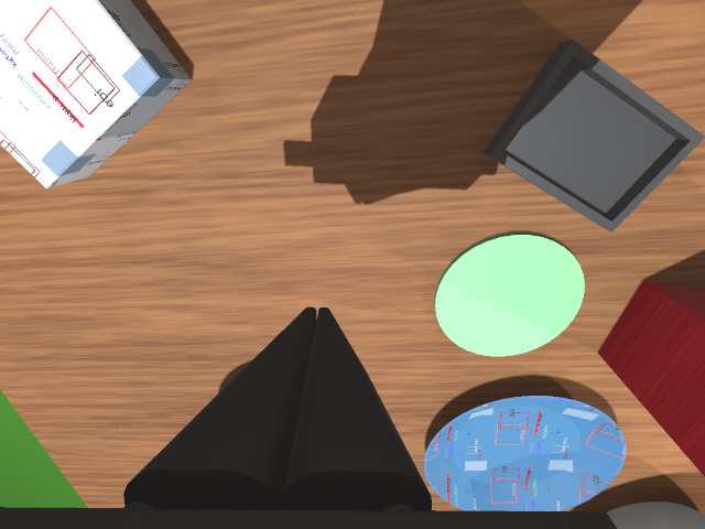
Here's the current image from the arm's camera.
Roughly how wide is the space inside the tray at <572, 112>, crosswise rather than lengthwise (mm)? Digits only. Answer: 44
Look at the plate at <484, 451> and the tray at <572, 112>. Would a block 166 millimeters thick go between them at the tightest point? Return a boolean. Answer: False
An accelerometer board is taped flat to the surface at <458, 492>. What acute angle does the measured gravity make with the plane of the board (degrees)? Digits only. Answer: 60
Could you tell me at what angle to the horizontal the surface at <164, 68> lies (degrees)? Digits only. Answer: 90
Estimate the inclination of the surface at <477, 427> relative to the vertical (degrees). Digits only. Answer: 90
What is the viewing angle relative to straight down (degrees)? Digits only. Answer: 27
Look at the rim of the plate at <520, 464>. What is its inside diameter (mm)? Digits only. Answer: 137
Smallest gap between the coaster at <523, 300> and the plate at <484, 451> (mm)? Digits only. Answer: 27
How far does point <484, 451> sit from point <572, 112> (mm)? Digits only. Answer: 240
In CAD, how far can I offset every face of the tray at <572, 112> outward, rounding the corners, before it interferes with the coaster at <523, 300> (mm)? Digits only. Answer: 18
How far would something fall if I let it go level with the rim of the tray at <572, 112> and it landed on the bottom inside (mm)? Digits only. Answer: 8
